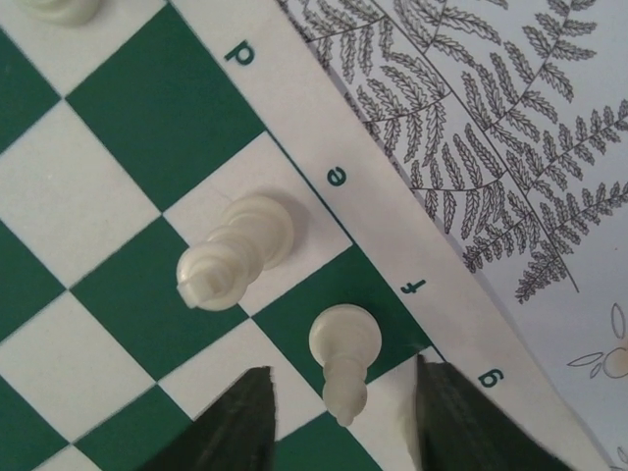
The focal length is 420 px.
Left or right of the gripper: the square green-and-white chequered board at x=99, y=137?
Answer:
left
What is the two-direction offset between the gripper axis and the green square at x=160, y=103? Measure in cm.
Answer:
left: 5.0, up: 5.7
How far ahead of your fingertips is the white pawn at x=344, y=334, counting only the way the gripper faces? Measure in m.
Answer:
0.017
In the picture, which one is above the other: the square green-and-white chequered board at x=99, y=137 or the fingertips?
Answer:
the square green-and-white chequered board at x=99, y=137
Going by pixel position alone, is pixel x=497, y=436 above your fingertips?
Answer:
no
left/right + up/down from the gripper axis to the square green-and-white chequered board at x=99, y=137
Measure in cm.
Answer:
left: 6.6, up: 4.9
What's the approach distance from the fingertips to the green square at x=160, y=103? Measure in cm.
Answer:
3.7
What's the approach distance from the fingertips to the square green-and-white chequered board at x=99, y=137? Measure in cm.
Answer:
3.5
